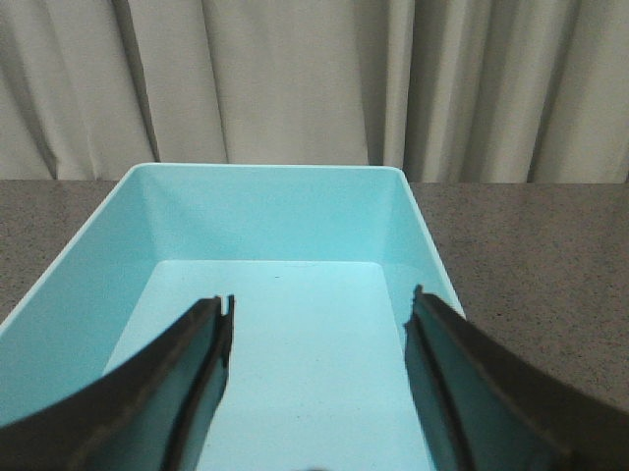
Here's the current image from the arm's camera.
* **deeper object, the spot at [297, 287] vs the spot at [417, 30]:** The spot at [417, 30].
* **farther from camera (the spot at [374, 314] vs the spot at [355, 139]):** The spot at [355, 139].
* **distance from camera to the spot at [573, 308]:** 16.7 in.
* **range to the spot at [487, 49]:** 24.4 in.
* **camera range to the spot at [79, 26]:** 21.1 in.
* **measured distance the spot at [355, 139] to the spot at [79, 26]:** 13.5 in.
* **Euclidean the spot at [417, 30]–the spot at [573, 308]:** 14.4 in.
